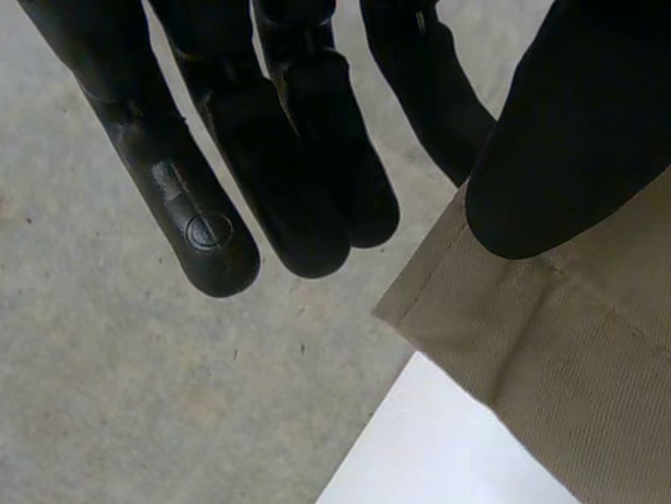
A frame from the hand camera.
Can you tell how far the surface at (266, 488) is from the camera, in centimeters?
59.3
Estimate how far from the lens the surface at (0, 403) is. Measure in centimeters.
55.6
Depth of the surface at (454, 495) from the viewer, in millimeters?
372
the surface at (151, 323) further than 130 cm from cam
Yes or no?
No.
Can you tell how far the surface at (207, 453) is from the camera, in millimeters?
584
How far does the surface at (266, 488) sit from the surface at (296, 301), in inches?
7.6
